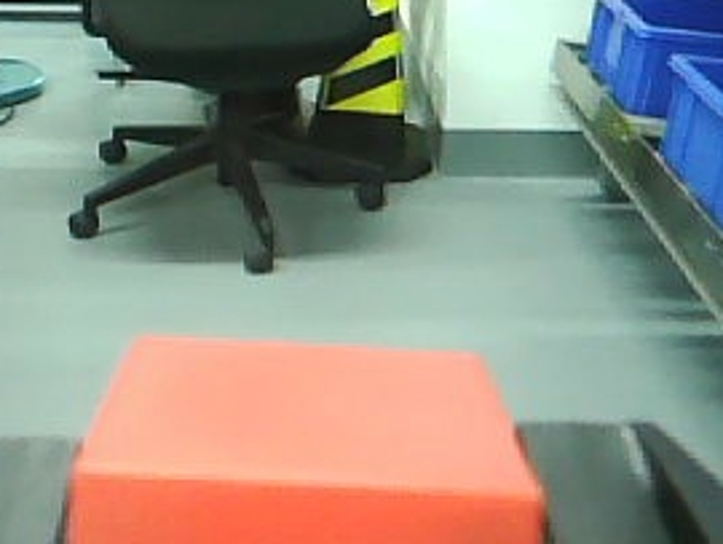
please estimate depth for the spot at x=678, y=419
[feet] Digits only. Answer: 7
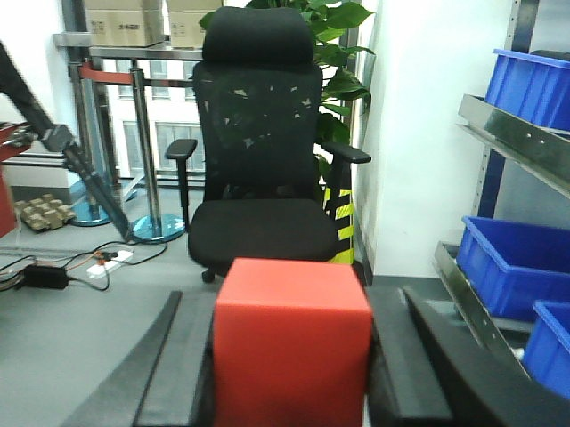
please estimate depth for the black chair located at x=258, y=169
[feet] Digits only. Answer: 6
